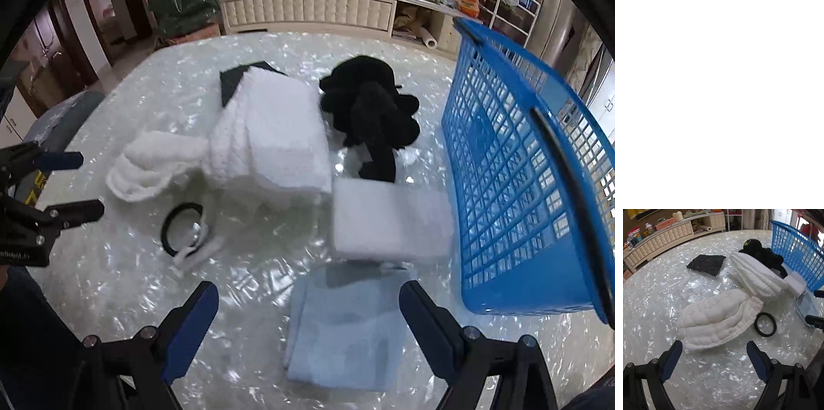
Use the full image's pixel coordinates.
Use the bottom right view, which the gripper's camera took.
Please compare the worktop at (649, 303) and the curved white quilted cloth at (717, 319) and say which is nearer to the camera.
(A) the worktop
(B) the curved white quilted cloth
B
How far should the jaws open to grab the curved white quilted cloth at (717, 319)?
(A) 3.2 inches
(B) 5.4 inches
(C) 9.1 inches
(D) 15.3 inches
A
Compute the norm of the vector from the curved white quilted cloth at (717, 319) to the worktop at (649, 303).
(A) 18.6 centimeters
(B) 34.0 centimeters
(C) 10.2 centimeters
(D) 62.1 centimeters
A
